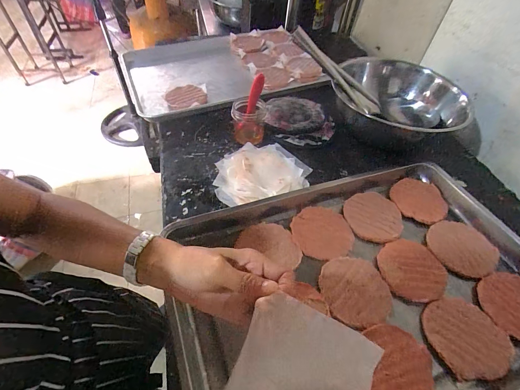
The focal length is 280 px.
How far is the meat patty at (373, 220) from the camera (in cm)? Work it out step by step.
Edge pixels: (343, 216), (402, 216)
Physical size ≈ 11.3 cm
Apparent size = 402 - 343 = 59 px
Depth = focal length * physical size / apparent size = 280 * 11.3 / 59 = 53.6 cm
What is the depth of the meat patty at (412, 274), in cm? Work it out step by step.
Edge pixels: (379, 271), (447, 271)
Physical size ≈ 11.5 cm
Apparent size = 447 - 379 = 68 px
Depth = focal length * physical size / apparent size = 280 * 11.5 / 68 = 47.4 cm
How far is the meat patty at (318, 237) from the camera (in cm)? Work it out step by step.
Edge pixels: (291, 234), (353, 234)
Physical size ≈ 11.4 cm
Apparent size = 353 - 291 = 62 px
Depth = focal length * physical size / apparent size = 280 * 11.4 / 62 = 51.5 cm
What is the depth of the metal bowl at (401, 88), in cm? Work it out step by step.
Edge pixels: (339, 66), (472, 111)
Physical size ≈ 34.1 cm
Apparent size = sqrt((472 - 339)^2 + (111 - 66)^2) = 140 px
Depth = focal length * physical size / apparent size = 280 * 34.1 / 140 = 68.2 cm
